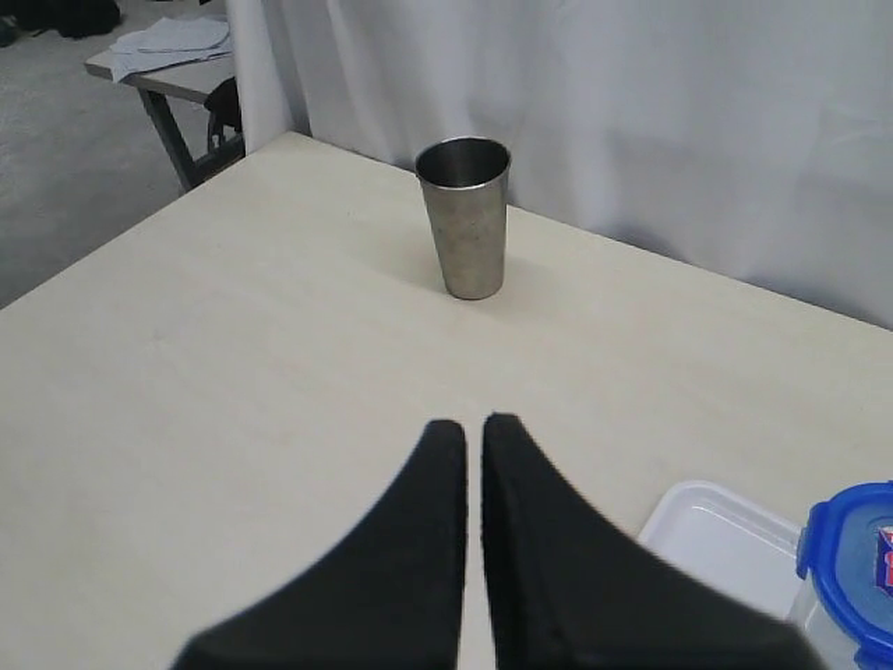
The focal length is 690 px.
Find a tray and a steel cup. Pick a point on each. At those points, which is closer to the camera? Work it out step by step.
Tray: pixel (713, 538), depth: about 50.2 cm
Steel cup: pixel (466, 215), depth: about 63.6 cm
Depths: 50.2 < 63.6
Closer to the camera: tray
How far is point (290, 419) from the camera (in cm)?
62.3
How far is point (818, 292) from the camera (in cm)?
67.1
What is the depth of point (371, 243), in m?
0.804
